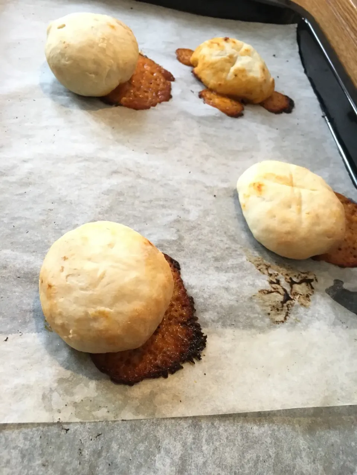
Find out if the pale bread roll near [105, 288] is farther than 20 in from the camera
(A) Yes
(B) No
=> B
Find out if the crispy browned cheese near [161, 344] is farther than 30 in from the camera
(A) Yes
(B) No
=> B
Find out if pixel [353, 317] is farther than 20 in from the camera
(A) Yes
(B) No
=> B
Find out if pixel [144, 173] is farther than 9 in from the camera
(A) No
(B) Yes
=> B
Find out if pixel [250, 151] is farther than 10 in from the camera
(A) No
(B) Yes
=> B
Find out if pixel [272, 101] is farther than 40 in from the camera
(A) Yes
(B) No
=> B
